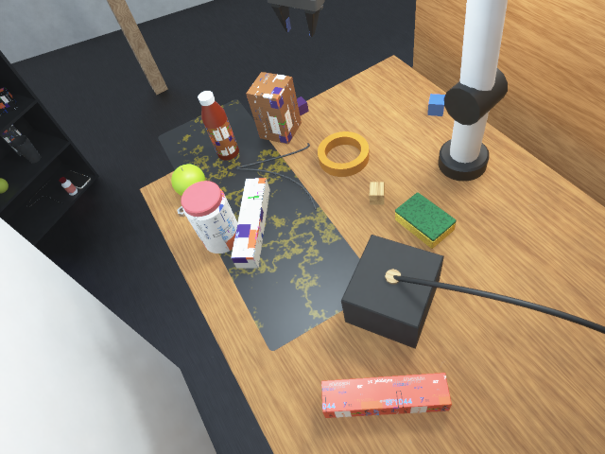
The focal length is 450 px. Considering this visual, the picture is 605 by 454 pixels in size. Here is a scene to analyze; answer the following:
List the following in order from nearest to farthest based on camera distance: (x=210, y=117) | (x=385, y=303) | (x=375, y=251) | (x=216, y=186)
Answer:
(x=385, y=303)
(x=375, y=251)
(x=216, y=186)
(x=210, y=117)

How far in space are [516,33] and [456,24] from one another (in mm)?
165

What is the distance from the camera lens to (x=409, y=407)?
24.90 inches

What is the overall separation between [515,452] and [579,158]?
22.76 inches

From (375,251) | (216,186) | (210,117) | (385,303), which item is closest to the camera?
(385,303)

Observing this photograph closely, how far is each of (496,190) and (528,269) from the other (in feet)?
0.562

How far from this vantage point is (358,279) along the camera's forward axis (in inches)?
27.66

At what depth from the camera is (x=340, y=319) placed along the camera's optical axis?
76.2 centimetres

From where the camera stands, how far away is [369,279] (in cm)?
70.0

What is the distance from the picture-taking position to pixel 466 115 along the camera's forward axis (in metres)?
0.759

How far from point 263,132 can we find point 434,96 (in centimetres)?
38.1

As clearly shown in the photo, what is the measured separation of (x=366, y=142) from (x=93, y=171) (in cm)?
177.6

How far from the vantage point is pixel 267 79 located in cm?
94.9

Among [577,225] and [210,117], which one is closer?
[577,225]

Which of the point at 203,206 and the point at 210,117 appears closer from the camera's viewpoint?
the point at 203,206

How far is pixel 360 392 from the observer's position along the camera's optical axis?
2.143ft

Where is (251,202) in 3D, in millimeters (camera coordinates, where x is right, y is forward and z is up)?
(-98, 884, 47)

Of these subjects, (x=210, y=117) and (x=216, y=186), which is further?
(x=210, y=117)

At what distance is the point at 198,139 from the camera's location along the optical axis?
1070 mm

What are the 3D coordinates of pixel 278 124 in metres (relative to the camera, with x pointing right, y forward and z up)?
(-0.052, 0.972, 0.219)

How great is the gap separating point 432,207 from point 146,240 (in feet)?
4.999

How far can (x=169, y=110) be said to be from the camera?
2.531 metres

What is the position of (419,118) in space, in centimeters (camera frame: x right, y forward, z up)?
(25.6, 99.8, 23.7)
